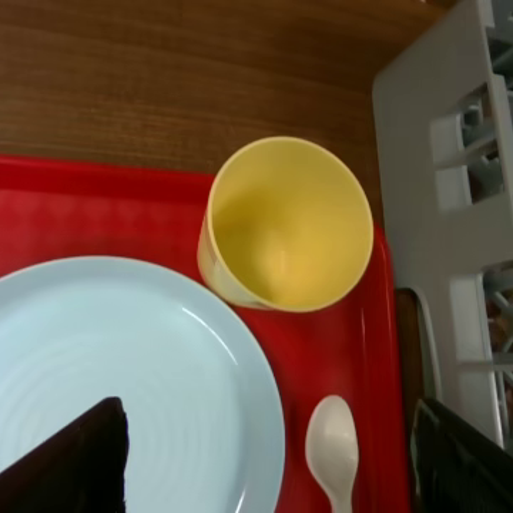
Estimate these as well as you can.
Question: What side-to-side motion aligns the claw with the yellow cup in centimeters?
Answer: 0.6cm to the right

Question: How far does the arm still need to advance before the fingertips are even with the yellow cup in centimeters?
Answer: approx. 17.1cm

